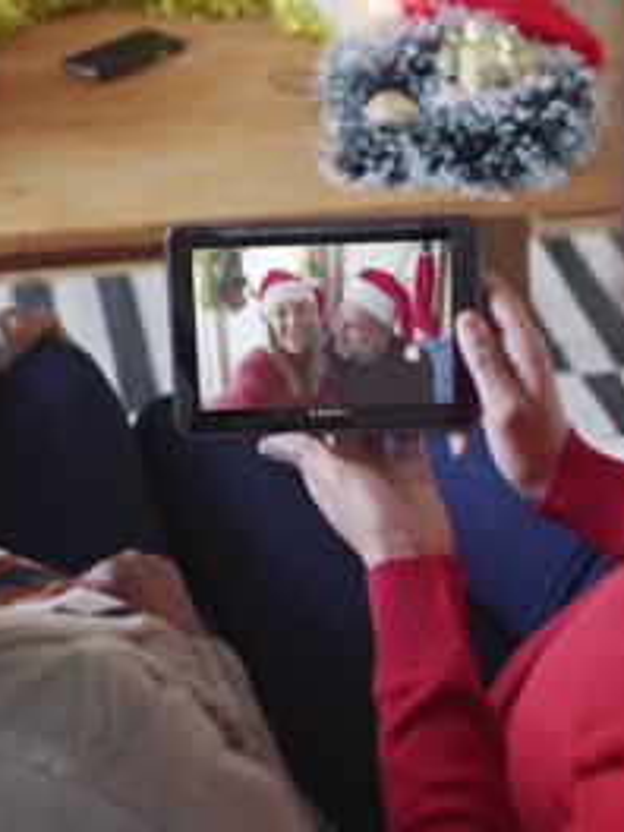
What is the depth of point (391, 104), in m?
1.539
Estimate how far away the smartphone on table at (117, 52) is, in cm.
170.7
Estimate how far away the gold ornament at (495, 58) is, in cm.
156.2
